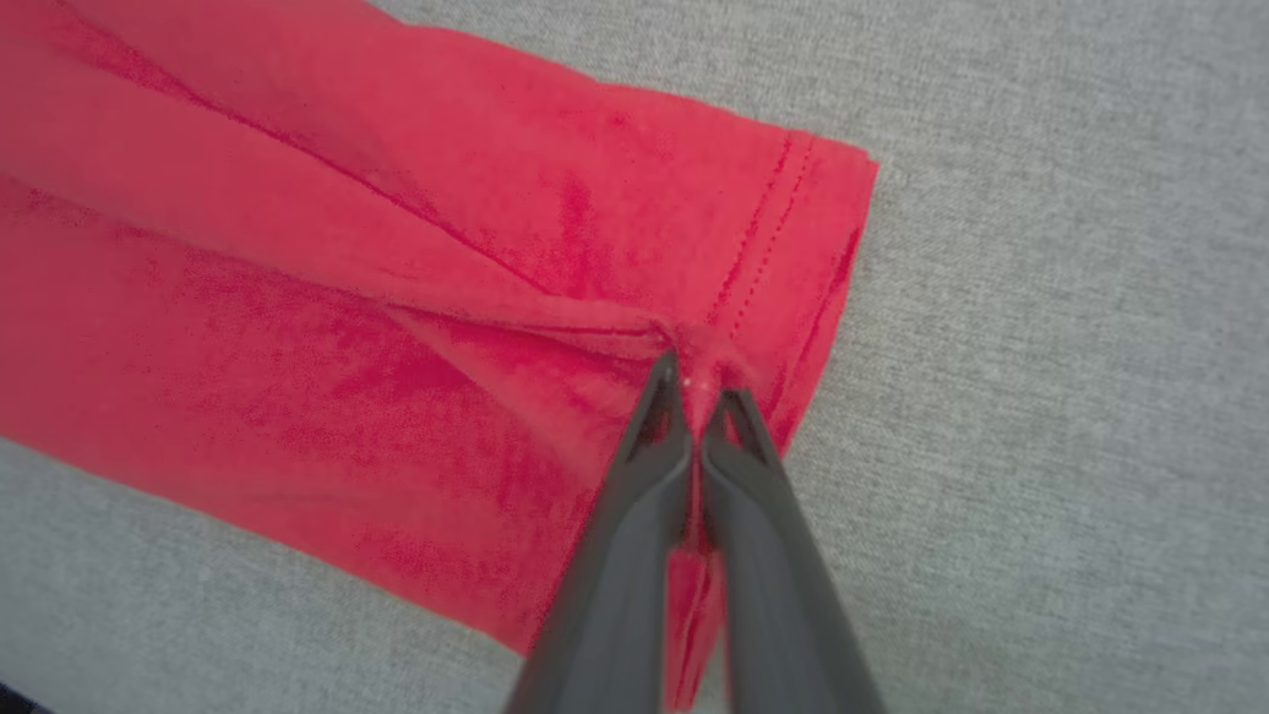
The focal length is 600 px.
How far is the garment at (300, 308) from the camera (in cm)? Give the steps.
Real size: about 12.7 cm
Opposite edges: (233, 522), (391, 18)
Size in the image = sqrt((391 - 233)^2 + (522 - 18)^2) = 528 px
Distance = focal length * real size / size in the image = 600 * 12.7 / 528 = 14.4 cm
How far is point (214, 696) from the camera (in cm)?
14.4
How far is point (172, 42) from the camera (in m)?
0.144
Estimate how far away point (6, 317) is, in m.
0.153
